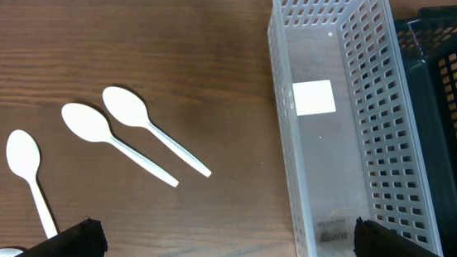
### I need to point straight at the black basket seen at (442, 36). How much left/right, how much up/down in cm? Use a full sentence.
For a straight-on approach to the black basket, shift the end effector 26.7 cm to the right and 4.1 cm up.

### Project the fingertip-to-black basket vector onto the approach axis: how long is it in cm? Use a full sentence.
The axial distance from the jaws to the black basket is 28.1 cm.

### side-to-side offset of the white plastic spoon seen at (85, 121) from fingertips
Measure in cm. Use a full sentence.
To line the gripper up with the white plastic spoon seen at (85, 121), it needs to move 17.7 cm to the left.

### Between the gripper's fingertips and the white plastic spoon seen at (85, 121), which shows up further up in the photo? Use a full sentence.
The white plastic spoon seen at (85, 121) is further up in the photo.

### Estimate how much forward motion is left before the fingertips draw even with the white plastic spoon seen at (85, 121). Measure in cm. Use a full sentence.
For the fingertips to be even with the white plastic spoon seen at (85, 121), the arm must advance 24.2 cm.

